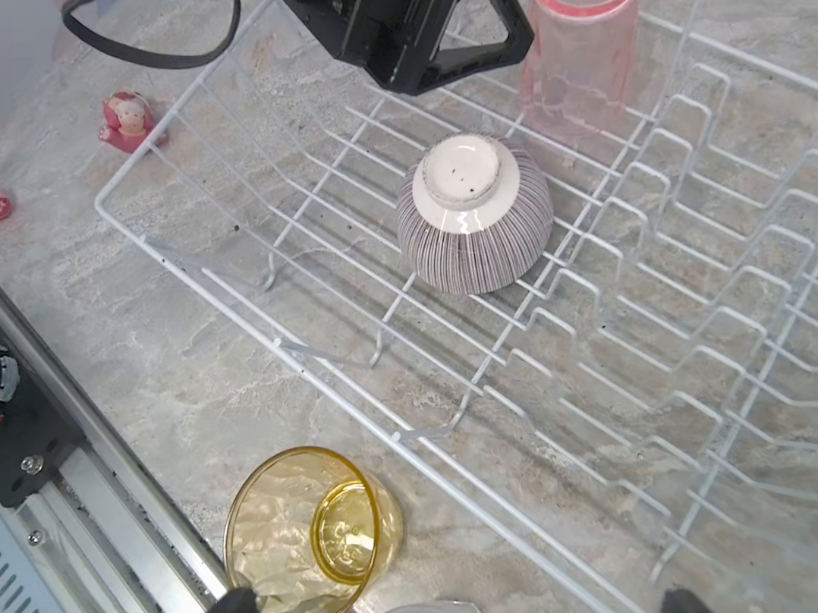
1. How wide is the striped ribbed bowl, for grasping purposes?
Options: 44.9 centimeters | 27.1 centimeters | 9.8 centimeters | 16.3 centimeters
9.8 centimeters
